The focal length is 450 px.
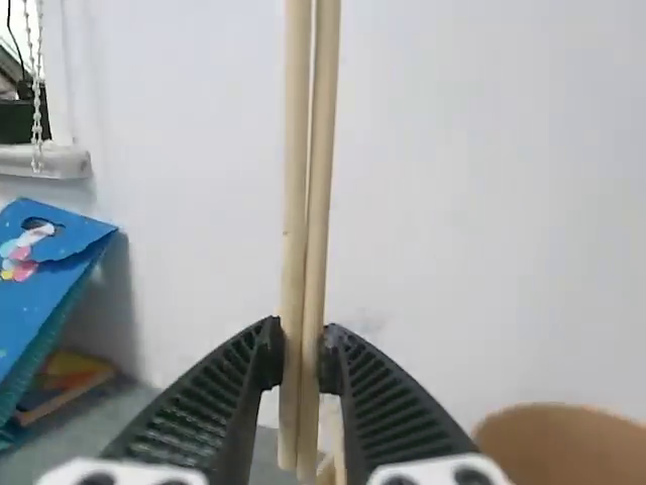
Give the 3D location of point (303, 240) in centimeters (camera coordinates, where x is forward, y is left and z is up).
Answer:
(12.1, 0.8, 0.0)

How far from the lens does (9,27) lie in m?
0.481

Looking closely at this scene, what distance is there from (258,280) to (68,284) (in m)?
0.194

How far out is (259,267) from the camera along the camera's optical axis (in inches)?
16.59

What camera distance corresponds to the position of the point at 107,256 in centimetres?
50.3

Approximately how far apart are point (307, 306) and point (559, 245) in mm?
247

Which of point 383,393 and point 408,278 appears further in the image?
point 408,278

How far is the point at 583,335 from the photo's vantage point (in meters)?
0.321

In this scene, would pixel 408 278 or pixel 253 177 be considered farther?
pixel 253 177

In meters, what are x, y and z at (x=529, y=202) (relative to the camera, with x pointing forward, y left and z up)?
(0.312, -0.134, 0.027)

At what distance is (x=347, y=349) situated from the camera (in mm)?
116

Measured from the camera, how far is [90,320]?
1.780 feet

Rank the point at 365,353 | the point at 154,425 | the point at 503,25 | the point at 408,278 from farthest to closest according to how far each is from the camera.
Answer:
the point at 408,278, the point at 503,25, the point at 365,353, the point at 154,425

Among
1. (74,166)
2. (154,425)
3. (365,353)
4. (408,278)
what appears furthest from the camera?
(74,166)

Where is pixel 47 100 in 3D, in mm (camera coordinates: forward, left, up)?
(479, 299, 149)

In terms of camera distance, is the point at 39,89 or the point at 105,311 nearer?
the point at 39,89

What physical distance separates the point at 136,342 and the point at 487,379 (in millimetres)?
378

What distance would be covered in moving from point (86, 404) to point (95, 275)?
0.140m

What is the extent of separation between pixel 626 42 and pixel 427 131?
127mm

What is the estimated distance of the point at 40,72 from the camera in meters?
0.476

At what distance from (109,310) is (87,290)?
38 mm

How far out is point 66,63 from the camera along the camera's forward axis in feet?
1.496

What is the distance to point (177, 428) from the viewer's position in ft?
0.274
